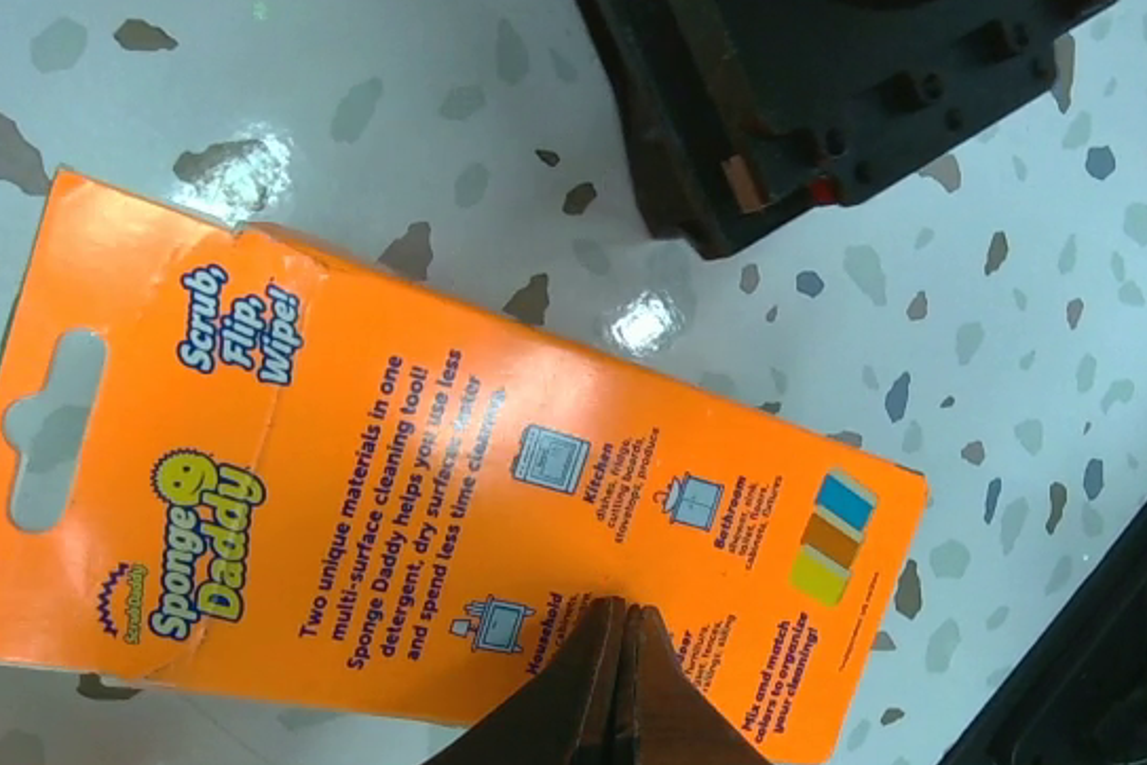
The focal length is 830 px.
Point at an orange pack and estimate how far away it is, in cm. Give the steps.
Pixel: (358, 491)
Endpoints: (383, 713), (493, 316)
Size in pixels = √((493 - 383)² + (713 - 316)²) = 412 px
Actual size ≈ 6.7 cm
Depth = focal length × actual size / size in pixels = 830 × 6.7 / 412 = 13.5 cm
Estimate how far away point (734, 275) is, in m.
0.231
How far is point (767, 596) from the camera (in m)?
0.162
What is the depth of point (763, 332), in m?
0.237
